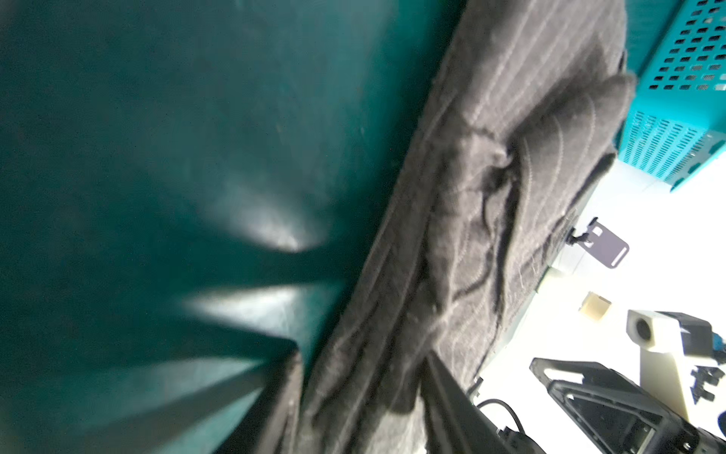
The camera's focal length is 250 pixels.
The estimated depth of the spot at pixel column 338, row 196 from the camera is 0.07 m.
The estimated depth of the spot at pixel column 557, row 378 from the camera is 0.31 m.
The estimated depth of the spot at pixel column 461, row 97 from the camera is 0.07 m.
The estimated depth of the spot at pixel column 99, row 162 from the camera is 0.04 m.
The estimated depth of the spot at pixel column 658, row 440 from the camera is 0.22 m.
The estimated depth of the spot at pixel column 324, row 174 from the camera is 0.07 m.
